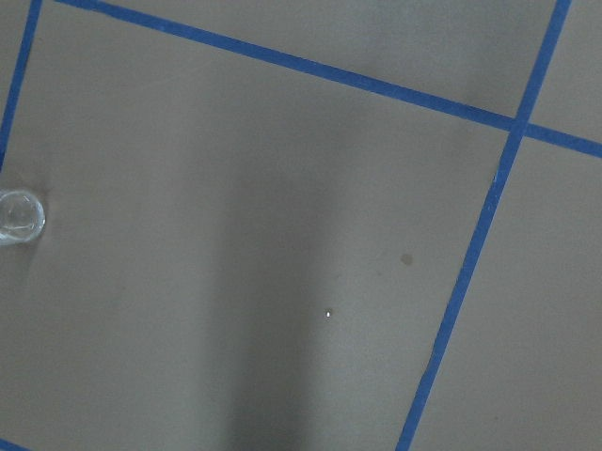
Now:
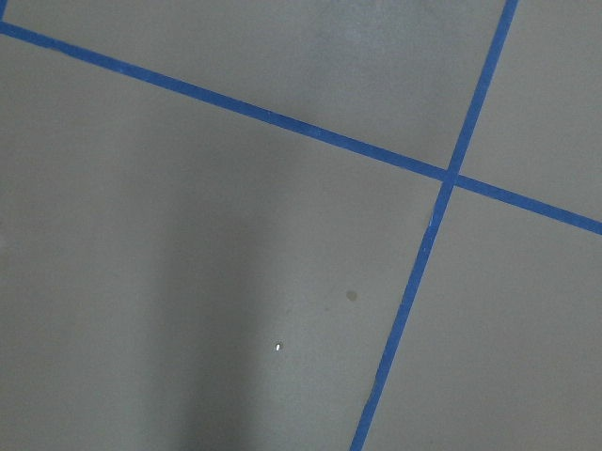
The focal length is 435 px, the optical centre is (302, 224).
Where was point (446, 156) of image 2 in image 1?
[514, 103]
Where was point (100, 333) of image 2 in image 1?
[150, 297]
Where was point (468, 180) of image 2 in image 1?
[539, 129]
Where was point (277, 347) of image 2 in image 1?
[328, 313]
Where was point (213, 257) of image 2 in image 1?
[260, 220]
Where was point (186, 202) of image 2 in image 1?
[231, 163]
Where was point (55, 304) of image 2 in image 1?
[106, 269]
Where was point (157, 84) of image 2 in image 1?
[199, 40]
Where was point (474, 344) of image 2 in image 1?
[546, 312]
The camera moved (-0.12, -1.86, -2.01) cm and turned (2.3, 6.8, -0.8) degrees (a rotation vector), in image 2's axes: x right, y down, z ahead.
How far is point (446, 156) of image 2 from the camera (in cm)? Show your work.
Same point in image 1: (514, 103)
Lens distortion: small
Without the rotation = (514, 103) rotated by (-2.3, -6.8, 0.8) degrees = (453, 129)
Shift in y = 129 - 156 = -27 px
Pixels from centre = 129 - 224 = -95 px
Depth = (focal length * move down - pixels from centre * move ahead) / shift = (435 * (-1.86) - (-95) * (-2.01)) / (-27) = (-809.1 - 190.95) / (-27) = -1000.05 / (-27) = 37.0 cm
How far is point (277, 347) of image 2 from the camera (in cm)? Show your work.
Same point in image 1: (328, 313)
Lens distortion: small
Without the rotation = (328, 313) rotated by (-2.3, -6.8, 0.8) degrees = (275, 331)
Shift in y = 331 - 347 = -16 px
Pixels from centre = 331 - 224 = 107 px
Depth = (focal length * move down - pixels from centre * move ahead) / shift = (435 * (-1.86) - 107 * (-2.01)) / (-16) = (-809.1 - (-215.07)) / (-16) = -594.03 / (-16) = 37.1 cm
